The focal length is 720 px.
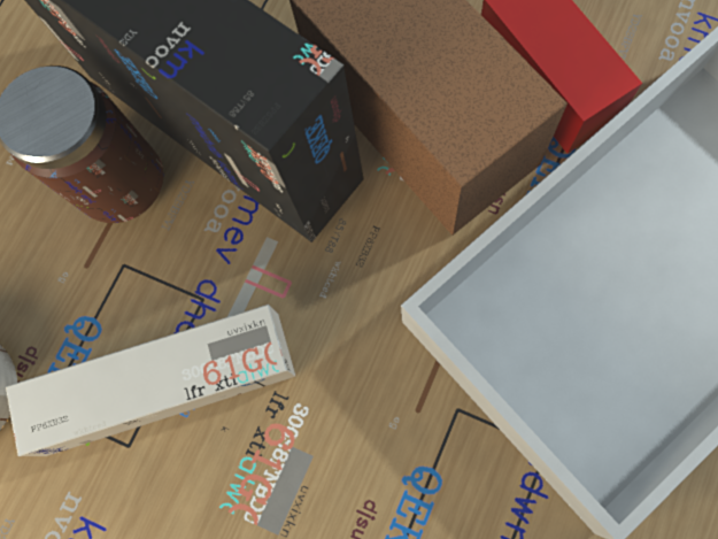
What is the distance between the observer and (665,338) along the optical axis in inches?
19.27

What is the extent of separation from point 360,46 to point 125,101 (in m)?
0.203

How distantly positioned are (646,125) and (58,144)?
403mm

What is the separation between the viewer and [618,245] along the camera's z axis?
0.508 meters

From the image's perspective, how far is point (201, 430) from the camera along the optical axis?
1.643ft

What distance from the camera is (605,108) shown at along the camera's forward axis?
48.5 centimetres

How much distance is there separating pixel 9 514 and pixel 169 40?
33.1cm

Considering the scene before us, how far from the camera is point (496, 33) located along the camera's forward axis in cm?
45.1

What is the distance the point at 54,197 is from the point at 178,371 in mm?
180

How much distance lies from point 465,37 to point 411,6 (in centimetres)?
4.1

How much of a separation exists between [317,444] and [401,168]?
7.90 inches

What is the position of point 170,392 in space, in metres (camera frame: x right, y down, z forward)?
(-0.121, 0.079, 0.472)

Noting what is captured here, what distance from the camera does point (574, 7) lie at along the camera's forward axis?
0.501 m

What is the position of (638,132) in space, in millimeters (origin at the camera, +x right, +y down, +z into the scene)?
(208, -102, 528)

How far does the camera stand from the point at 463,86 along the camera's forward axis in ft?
1.455

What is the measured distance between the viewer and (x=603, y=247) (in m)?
0.509

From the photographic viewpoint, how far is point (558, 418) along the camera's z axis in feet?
1.580

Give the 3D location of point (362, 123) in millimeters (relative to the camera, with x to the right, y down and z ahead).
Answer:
(3, -106, 525)
